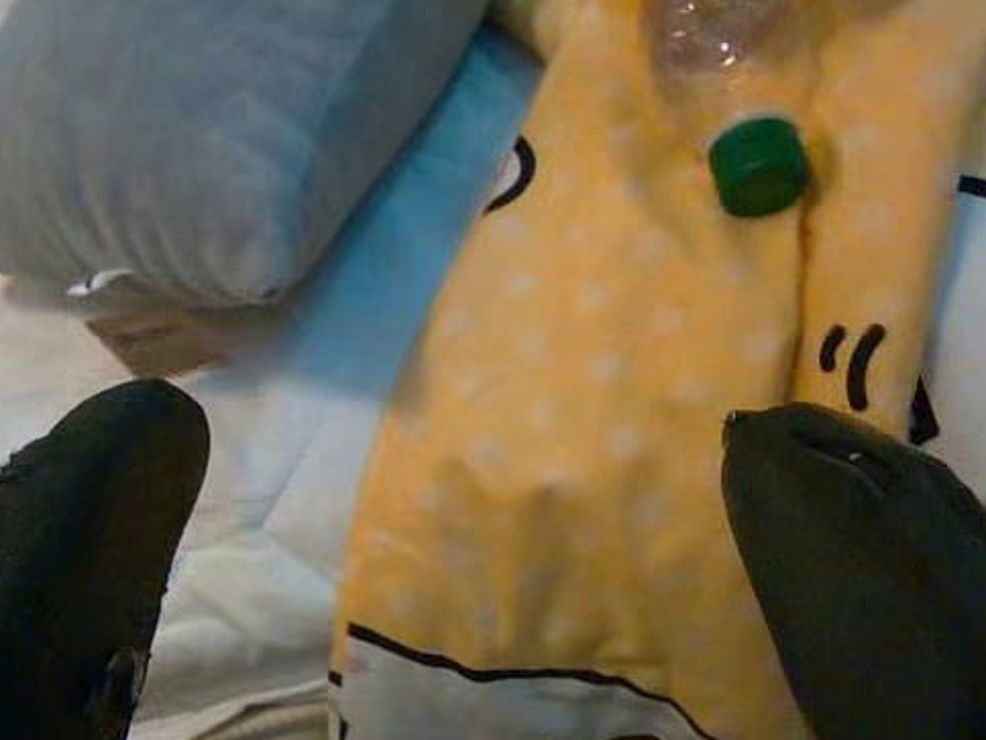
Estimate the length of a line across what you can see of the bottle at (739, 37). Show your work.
True size ≈ 5.1 cm
Edge pixels: (650, 60), (798, 22)
Size in the image = √((798 - 650)² + (60 - 22)²) = 153 px
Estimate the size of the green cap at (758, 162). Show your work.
True size ≈ 3.2 cm
Edge pixels: (745, 121), (775, 211)
Size in the image = √((775 - 745)² + (211 - 121)²) = 95 px
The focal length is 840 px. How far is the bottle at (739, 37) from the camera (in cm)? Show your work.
Distance = focal length × true size / size in the image = 840 × 5.1 / 153 = 28.0 cm
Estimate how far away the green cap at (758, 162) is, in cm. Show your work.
Distance = focal length × true size / size in the image = 840 × 3.2 / 95 = 28.3 cm
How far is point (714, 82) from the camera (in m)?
0.290
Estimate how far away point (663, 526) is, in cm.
27.5
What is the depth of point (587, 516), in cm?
28.2
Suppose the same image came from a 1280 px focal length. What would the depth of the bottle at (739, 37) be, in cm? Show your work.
Distance = focal length × true size / size in the image = 1280 × 5.1 / 153 = 42.7 cm
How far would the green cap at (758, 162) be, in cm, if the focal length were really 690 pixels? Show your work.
Distance = focal length × true size / size in the image = 690 × 3.2 / 95 = 23.2 cm
